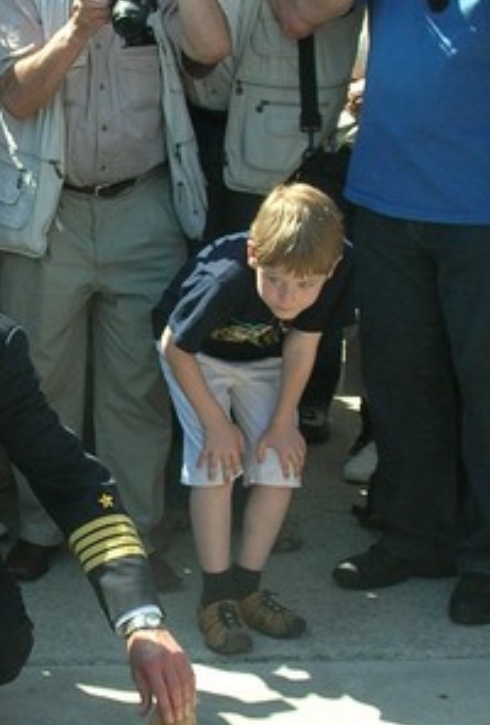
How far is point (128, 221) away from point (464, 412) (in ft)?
3.45

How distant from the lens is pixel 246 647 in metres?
4.24

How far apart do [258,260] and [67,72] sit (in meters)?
0.83

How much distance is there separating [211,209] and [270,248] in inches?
35.0

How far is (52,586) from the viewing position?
15.2 feet

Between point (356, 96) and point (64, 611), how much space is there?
1981mm

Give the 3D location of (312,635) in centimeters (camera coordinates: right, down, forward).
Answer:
(17, 69, 437)

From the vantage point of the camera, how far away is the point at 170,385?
4465mm

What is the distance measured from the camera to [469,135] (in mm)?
4427

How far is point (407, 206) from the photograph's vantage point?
14.9 ft

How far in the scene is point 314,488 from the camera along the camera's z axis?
541cm

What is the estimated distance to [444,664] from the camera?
420 cm

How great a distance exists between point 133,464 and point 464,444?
0.92m

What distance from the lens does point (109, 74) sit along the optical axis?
470 centimetres

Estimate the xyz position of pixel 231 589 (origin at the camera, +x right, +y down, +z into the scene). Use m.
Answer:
(-0.03, 0.58, 4.40)

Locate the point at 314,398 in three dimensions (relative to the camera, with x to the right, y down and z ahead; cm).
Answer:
(23, 12, 579)

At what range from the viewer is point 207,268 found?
437cm

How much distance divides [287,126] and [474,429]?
97 cm
